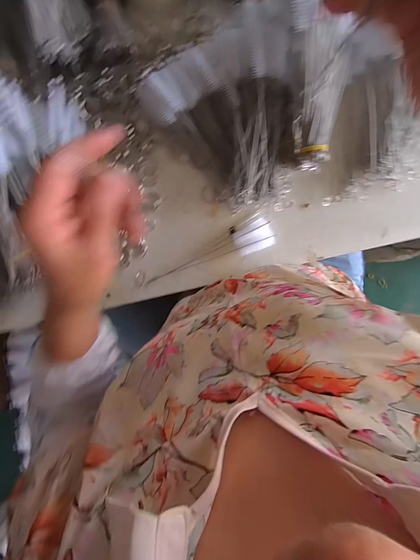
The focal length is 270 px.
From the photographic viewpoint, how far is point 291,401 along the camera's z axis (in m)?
0.180

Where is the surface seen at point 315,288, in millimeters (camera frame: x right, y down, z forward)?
(100, 7, 255)

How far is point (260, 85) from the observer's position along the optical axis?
0.291 m

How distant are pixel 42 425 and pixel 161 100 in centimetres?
39.3

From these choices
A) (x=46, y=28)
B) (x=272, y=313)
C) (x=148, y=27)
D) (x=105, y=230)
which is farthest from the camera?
(x=148, y=27)

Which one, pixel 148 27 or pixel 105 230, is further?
pixel 148 27

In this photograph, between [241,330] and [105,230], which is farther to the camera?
[241,330]

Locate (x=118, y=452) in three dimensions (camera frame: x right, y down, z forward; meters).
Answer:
(-0.069, 0.128, 0.222)

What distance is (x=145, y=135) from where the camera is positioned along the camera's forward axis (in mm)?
361

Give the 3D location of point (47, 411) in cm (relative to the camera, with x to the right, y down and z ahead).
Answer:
(-16.9, 13.4, 30.3)

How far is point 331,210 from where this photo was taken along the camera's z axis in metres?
0.373

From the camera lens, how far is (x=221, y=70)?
0.972 ft

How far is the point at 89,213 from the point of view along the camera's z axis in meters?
0.177

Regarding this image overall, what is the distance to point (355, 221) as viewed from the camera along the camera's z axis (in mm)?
377

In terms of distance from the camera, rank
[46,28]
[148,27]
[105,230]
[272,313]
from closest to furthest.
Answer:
[105,230], [272,313], [46,28], [148,27]

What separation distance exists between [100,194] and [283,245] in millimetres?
277

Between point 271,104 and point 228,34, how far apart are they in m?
0.091

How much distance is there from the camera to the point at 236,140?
32.1cm

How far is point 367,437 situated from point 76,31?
0.487 m

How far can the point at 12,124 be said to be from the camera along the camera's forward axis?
33.0 cm

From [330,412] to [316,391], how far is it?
0.057 ft

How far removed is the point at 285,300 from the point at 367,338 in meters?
0.070
